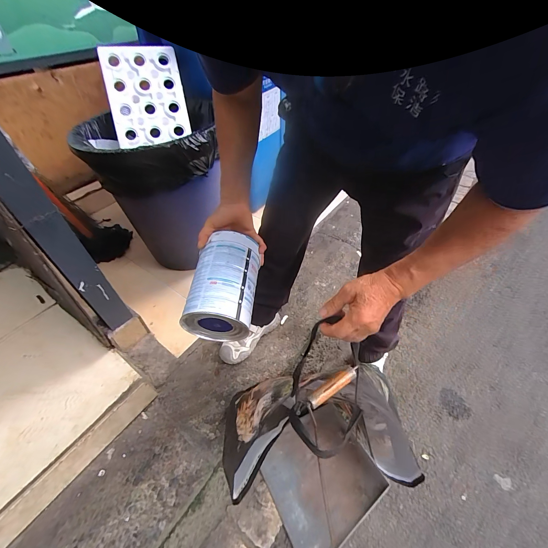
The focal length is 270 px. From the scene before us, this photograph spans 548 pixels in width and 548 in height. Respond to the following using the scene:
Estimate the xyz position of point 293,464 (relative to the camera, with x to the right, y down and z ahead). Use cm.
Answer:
(5.5, 53.3, 76.7)

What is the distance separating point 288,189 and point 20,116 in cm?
126.4

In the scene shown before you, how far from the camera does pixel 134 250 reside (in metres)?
1.239

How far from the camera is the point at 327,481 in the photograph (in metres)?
0.733

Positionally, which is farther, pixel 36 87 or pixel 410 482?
pixel 36 87

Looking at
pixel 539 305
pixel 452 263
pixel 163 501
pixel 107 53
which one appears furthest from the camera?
pixel 539 305

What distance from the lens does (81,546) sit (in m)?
0.622

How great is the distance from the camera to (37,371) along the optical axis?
90.2 centimetres

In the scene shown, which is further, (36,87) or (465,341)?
(36,87)

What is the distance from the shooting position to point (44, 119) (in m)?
1.197

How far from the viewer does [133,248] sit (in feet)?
4.165

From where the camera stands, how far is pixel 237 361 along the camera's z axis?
0.893m

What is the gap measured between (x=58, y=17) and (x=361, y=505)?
2075 millimetres

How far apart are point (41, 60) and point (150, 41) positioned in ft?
1.720

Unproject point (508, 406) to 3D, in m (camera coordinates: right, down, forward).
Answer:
(0.697, 0.395, 0.816)

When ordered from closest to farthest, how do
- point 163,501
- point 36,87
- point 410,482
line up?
point 410,482, point 163,501, point 36,87

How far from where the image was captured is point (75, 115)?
4.147 ft

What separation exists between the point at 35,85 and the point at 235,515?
5.665 feet

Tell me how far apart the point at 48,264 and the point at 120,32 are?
1335mm

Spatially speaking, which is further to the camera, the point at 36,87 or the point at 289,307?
the point at 36,87

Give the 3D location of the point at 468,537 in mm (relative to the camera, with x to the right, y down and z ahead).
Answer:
(450, 610, 636)

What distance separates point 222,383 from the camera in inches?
34.06

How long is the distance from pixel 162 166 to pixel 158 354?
0.608 m
